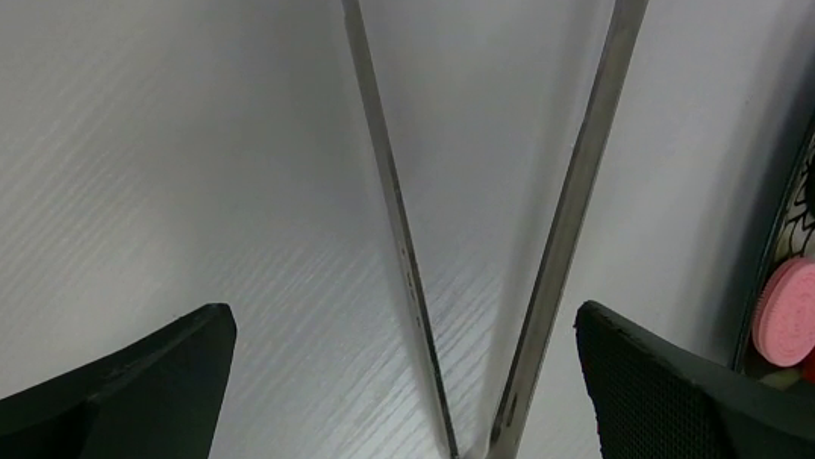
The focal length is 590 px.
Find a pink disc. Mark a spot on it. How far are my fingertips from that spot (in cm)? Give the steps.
Where the fingertips would meet: pixel (399, 318), depth: about 14.9 cm
Pink disc: pixel (797, 297), depth: about 23.3 cm
Ahead = object depth - fingertip depth = 23.3 - 14.9 = 8.4 cm
Right of the fingertips: about 15.9 cm
Down from the fingertips: about 0.3 cm
Straight-line distance = sqrt(ahead^2 + right^2 + down^2) = sqrt(8.4^2 + 15.9^2 + 0.3^2) = 18.0 cm
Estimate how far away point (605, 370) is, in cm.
12.9
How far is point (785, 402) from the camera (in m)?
0.09
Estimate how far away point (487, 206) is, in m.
0.23
